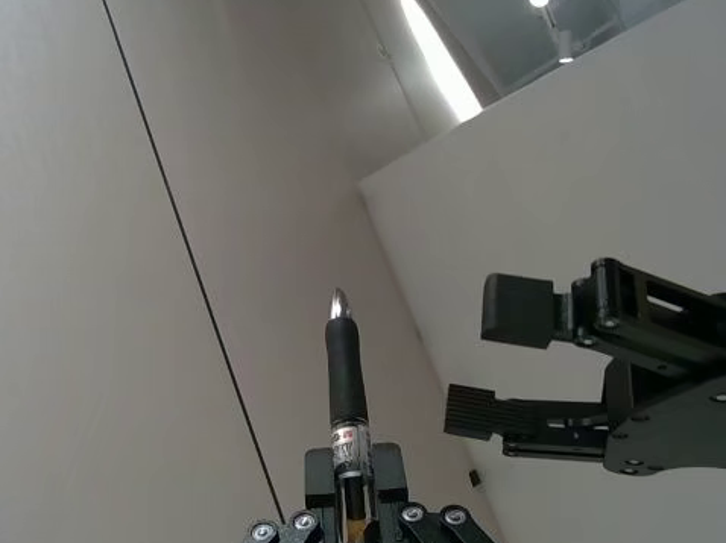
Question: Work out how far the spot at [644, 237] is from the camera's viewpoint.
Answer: That's 80.3 centimeters.

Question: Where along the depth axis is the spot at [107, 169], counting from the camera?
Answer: It's roughly 46.8 centimeters from the lens.

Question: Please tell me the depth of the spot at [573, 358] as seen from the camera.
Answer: 81.4 centimeters or so.

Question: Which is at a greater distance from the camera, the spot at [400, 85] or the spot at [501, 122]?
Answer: I think the spot at [400, 85].

